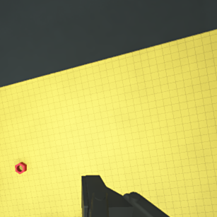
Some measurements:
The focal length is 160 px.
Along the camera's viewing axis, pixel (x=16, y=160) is 0.271 m out.
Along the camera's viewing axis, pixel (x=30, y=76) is 1.078 m out.
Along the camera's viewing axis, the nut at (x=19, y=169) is 0.265 m out.
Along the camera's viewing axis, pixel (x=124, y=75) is 0.295 m out.
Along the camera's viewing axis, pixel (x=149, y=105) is 0.289 m out.
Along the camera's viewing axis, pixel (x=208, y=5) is 1.142 m out.
